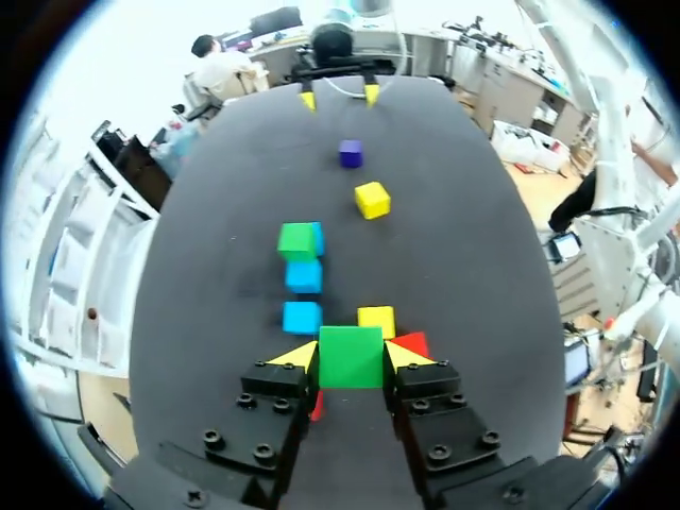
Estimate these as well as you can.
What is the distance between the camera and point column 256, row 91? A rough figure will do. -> Approx. 57 inches.
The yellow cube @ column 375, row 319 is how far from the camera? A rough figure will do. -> Approx. 8 inches.
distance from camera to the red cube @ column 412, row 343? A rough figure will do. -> Approx. 7 inches.
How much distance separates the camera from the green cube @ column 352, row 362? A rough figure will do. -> Approx. 4 inches.
